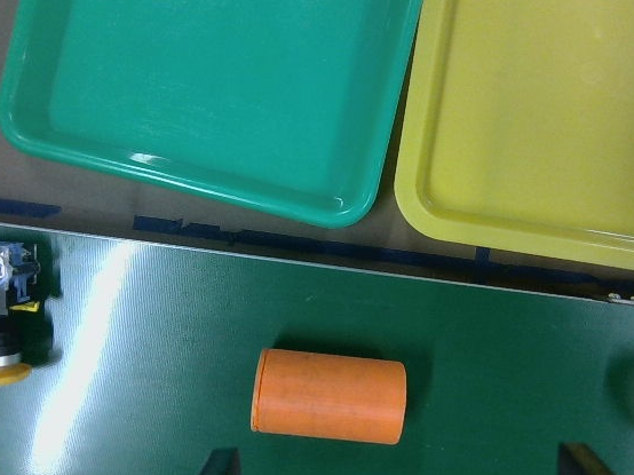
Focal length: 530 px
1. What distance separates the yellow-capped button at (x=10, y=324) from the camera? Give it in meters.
Roughly 0.294 m
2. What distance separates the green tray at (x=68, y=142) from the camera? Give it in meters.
Roughly 0.349 m
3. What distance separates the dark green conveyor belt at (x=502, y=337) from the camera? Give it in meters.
Roughly 0.320 m
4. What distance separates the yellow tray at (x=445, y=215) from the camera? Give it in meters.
Roughly 0.363 m
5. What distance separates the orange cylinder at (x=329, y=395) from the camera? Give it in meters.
Roughly 0.283 m
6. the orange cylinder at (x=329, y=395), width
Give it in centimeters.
Roughly 4.5 cm
